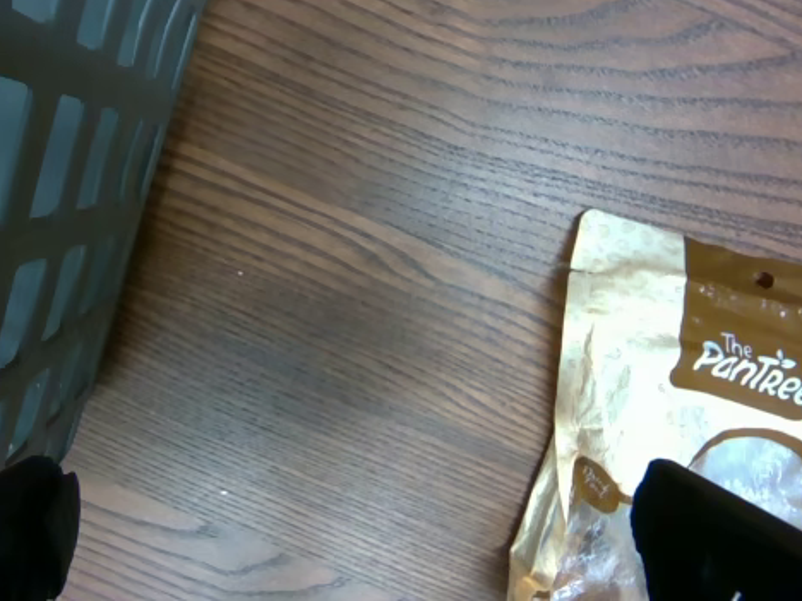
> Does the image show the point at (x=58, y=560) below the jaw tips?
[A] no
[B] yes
B
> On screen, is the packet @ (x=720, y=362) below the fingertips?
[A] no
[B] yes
A
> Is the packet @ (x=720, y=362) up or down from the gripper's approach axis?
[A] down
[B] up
A
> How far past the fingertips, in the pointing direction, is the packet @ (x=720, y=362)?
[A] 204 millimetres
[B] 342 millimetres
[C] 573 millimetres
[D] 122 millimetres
D
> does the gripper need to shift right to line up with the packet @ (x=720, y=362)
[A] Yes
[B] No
A
